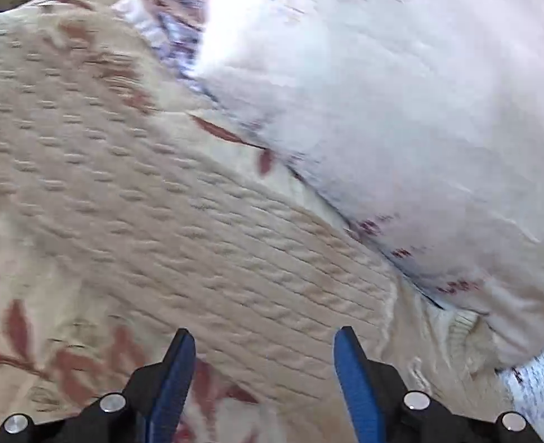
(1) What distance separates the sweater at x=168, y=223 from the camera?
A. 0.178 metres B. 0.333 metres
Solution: A
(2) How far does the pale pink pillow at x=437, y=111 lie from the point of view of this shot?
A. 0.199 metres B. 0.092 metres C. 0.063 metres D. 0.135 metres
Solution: A
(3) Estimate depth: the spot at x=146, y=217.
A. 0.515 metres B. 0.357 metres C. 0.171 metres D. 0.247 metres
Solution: C
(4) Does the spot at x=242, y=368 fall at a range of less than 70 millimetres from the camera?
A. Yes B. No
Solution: B
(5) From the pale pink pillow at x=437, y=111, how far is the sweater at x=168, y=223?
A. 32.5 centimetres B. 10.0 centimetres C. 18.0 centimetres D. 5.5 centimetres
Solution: C
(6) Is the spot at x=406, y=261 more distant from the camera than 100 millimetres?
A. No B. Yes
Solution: B
